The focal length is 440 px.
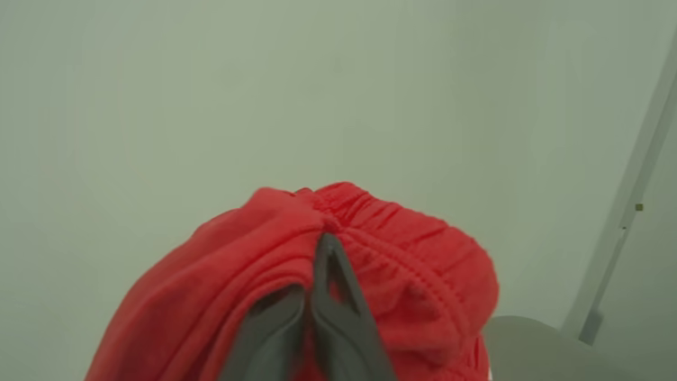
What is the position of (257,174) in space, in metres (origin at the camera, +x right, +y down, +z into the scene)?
(-0.086, -0.017, 0.472)

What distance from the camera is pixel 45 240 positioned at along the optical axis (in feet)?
1.268

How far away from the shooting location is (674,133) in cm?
77.3

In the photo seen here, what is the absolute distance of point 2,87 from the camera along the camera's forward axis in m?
0.335

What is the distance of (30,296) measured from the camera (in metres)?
0.395

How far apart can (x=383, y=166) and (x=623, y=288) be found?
0.629 meters

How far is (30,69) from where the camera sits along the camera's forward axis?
341 mm

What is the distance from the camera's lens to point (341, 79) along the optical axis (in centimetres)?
48.4

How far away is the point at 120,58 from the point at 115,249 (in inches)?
7.03

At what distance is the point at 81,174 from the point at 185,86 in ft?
0.400

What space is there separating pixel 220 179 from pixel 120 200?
0.097 m

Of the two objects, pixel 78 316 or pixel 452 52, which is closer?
pixel 78 316

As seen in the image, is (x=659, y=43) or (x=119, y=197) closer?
(x=119, y=197)

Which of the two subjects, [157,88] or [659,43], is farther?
[659,43]

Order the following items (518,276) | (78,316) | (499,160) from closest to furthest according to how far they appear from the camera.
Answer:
1. (78,316)
2. (499,160)
3. (518,276)

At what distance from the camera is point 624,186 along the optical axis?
2.692 feet

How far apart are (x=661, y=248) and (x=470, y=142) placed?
49.5cm

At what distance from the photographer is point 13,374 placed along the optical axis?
0.408 m

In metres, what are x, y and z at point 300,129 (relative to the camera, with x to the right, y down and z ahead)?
(-0.041, -0.066, 0.480)

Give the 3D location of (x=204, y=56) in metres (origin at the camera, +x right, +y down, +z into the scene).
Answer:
(-0.120, -0.120, 0.405)

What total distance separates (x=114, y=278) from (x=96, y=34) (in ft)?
0.751

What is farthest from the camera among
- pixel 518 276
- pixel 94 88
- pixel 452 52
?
pixel 518 276

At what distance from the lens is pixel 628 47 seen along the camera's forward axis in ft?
2.249
